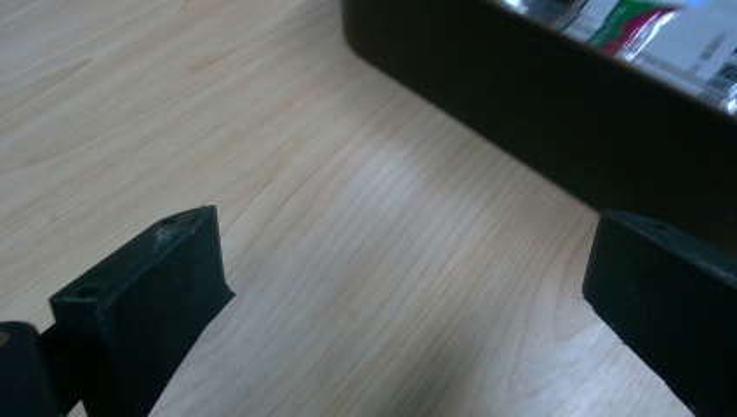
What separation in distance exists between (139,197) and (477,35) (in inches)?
6.40

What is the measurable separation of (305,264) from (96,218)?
0.323 feet

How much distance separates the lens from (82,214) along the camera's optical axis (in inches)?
6.62

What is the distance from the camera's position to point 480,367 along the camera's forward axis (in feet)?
0.44

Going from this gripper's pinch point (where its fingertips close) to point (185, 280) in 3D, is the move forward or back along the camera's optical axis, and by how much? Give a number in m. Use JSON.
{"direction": "back", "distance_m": 0.041}

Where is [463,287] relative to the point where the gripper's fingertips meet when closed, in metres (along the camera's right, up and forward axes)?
(0.027, -0.023, 0.034)

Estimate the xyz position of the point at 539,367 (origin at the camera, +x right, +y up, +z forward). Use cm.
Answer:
(6.1, -5.6, 13.3)

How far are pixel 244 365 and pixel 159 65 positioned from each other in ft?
0.59

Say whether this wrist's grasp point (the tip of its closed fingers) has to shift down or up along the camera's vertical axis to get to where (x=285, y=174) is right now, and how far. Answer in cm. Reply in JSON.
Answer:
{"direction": "up", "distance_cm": 2.3}

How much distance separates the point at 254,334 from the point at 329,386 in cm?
3.4

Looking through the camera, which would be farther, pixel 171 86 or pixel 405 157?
pixel 171 86

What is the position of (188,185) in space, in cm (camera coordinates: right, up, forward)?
(-8.4, 1.1, 17.5)

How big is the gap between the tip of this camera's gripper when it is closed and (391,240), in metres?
0.05

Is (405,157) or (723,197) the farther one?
(405,157)

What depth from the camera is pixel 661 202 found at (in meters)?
0.14

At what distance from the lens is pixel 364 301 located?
5.75 inches

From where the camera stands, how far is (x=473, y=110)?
0.18 metres

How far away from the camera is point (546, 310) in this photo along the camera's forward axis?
0.470ft

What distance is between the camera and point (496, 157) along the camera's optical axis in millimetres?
179

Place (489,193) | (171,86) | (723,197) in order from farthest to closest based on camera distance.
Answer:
1. (171,86)
2. (489,193)
3. (723,197)

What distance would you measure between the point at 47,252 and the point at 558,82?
8.55 inches

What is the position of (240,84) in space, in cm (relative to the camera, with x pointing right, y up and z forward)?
(-7.1, 6.9, 20.7)

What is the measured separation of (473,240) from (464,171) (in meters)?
0.04

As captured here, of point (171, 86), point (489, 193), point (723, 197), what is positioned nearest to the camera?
point (723, 197)

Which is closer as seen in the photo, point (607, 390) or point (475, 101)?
point (607, 390)

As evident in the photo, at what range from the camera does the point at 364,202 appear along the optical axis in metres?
0.17

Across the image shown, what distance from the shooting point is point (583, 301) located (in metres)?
0.14
